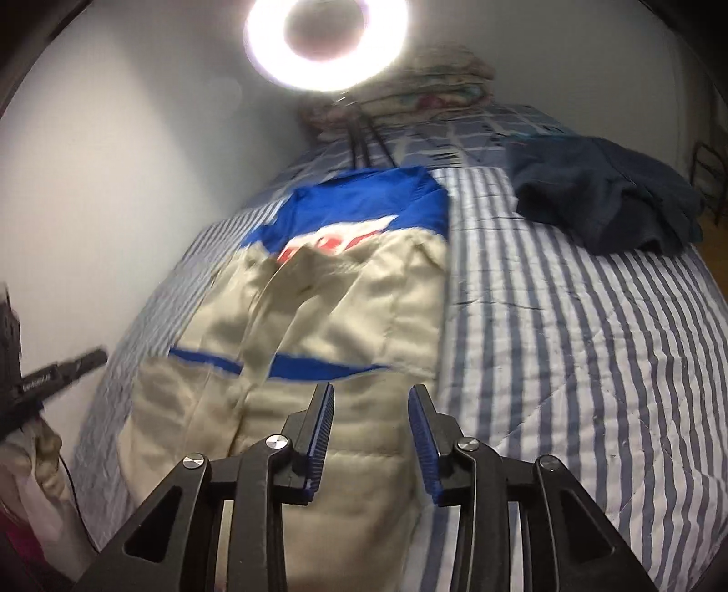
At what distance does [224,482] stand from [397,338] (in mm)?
152

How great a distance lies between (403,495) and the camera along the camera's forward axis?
0.136 metres

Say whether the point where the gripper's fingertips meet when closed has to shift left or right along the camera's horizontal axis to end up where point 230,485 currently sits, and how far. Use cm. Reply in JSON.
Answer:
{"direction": "left", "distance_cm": 4.0}

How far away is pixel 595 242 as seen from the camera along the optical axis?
21.5 centimetres

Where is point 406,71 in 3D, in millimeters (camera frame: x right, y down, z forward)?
(146, -847, 714)

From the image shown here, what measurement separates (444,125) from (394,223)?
0.695 m

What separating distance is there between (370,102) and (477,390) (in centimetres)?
104.9

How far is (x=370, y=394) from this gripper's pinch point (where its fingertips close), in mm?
49

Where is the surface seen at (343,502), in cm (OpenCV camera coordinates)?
(-1.3, 11.4, 13.7)

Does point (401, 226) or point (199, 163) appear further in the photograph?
point (199, 163)

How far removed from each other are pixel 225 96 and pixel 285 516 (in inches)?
40.56

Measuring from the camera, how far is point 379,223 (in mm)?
340

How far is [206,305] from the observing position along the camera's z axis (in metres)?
0.302

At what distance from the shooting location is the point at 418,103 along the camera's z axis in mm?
787

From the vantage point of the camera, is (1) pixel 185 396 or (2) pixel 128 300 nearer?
(1) pixel 185 396

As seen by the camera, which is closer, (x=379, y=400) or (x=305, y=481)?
(x=305, y=481)

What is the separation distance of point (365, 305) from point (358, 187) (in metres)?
0.273

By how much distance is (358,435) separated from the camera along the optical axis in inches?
6.31

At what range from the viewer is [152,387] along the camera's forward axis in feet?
0.696

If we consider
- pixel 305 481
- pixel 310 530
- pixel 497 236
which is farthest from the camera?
pixel 497 236

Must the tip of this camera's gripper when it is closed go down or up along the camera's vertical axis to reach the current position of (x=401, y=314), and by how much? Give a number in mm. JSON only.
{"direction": "up", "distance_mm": 33}

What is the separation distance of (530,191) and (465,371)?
8.72 inches

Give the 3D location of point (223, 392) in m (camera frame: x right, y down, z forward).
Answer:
(-0.123, 0.071, 0.211)

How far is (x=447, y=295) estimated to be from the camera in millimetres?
253

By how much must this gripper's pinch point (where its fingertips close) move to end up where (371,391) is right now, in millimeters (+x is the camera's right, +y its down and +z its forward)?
(2, 16, 47)

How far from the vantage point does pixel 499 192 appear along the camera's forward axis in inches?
13.65

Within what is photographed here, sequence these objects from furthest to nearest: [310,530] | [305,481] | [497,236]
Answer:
[497,236] → [310,530] → [305,481]
